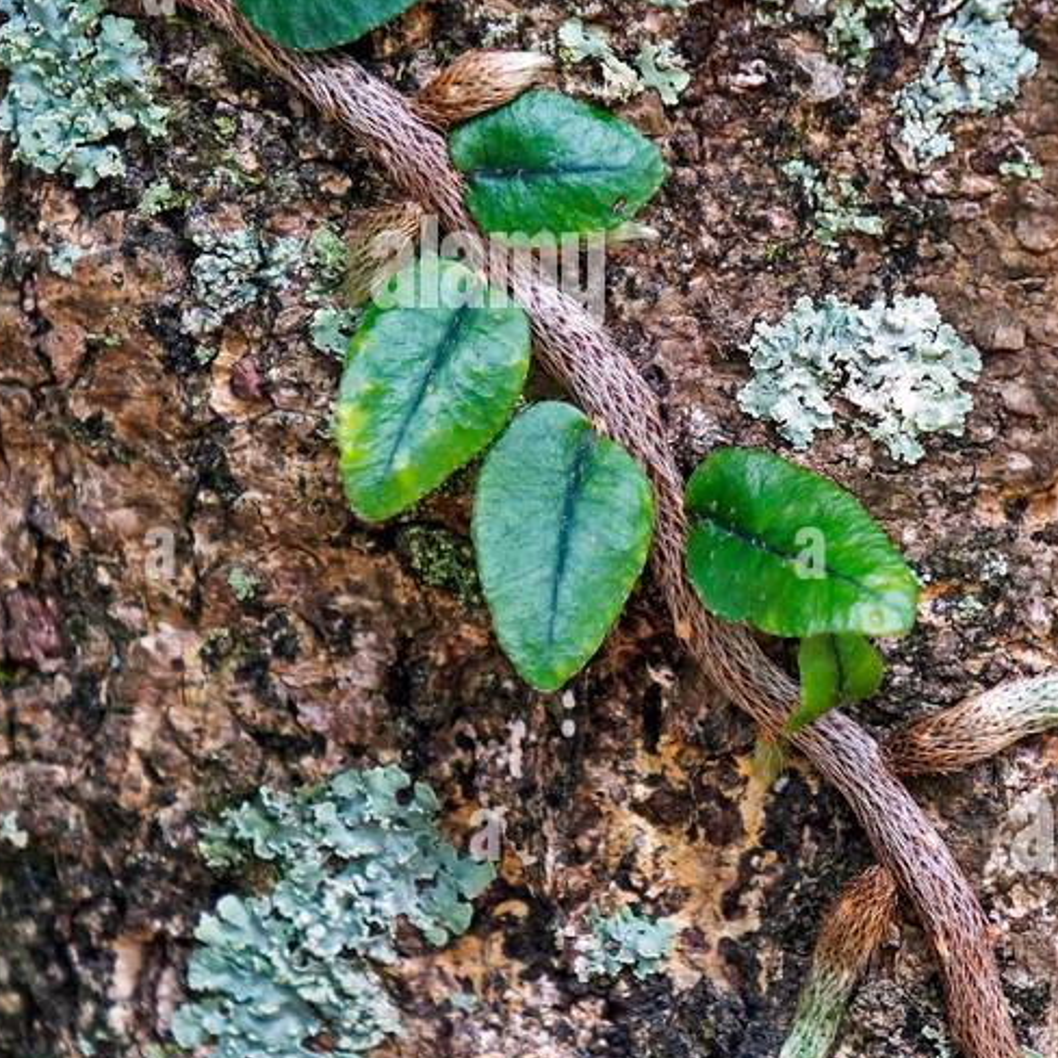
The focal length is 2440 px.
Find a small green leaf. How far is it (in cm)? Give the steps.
Position in the image: (560, 538)
Opposite edges: (551, 686), (564, 406)
Span in pixels = √((564 - 551)² + (686 - 406)²) = 280 px
Real span ≈ 2.4 cm
Depth = focal length · real span / span in pixels = 2440 · 2.4 / 280 = 20.9 cm
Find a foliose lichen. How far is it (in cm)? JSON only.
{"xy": [332, 1011], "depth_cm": 22.6}
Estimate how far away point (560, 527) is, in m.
0.212
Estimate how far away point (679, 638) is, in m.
0.221
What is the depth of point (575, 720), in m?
0.224
